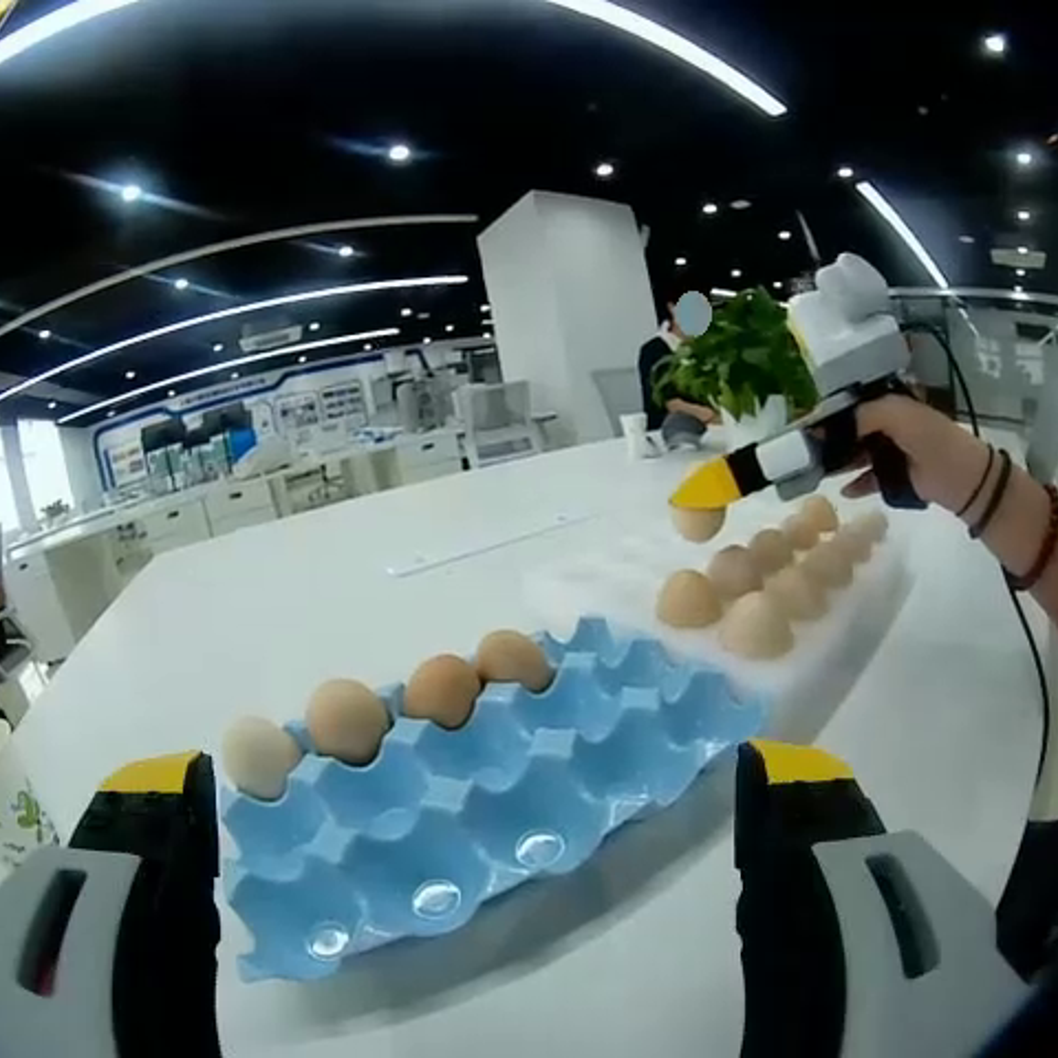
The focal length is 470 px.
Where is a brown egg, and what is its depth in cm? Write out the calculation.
Pixel: (444, 684)
Edge pixels: (410, 679), (475, 699)
Size in pixels = √((475 - 410)² + (699 - 679)²) = 68 px
True size ≈ 3.3 cm
Distance = focal length · true size / size in pixels = 470 · 3.3 / 68 = 22.8 cm
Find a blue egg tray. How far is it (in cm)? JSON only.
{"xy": [386, 849], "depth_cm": 14.4}
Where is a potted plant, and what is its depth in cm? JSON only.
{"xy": [743, 369], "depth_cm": 70.2}
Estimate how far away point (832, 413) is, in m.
0.19
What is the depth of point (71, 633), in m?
2.13
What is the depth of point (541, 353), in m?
3.60
